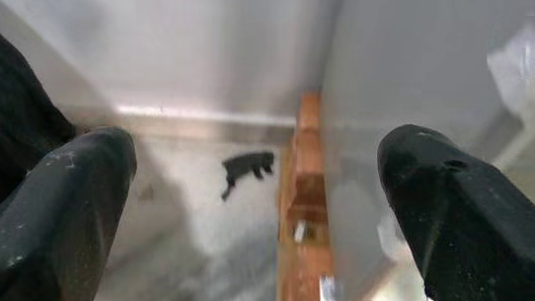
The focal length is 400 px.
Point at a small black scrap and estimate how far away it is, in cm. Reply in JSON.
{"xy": [242, 165], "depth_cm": 92.7}
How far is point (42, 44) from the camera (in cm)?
80.4
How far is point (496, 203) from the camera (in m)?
0.063
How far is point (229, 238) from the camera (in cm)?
82.7
